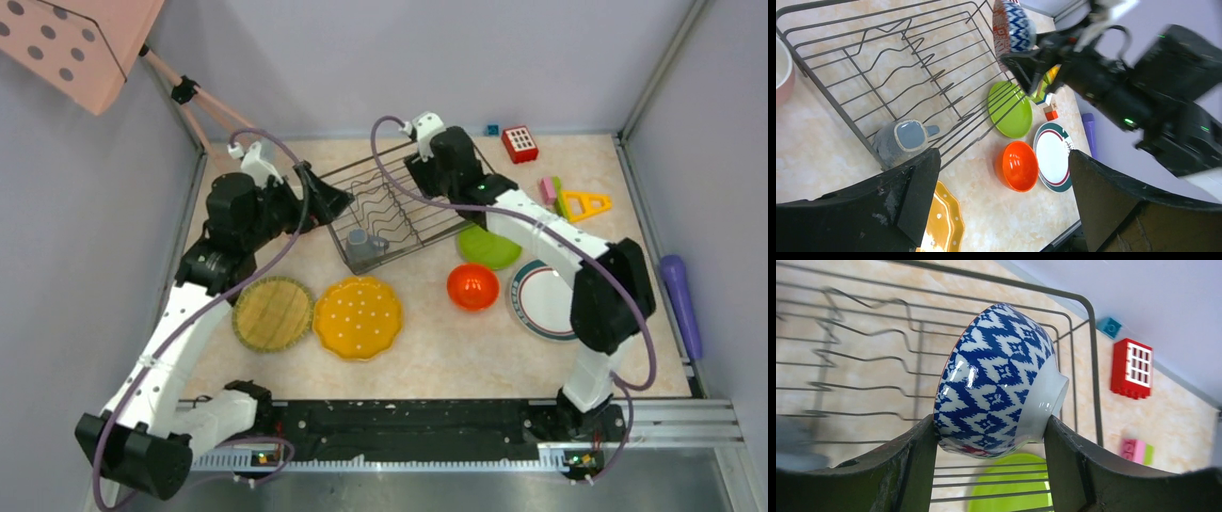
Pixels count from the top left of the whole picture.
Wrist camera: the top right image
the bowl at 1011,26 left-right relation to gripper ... right
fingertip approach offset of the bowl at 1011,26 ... 23 centimeters
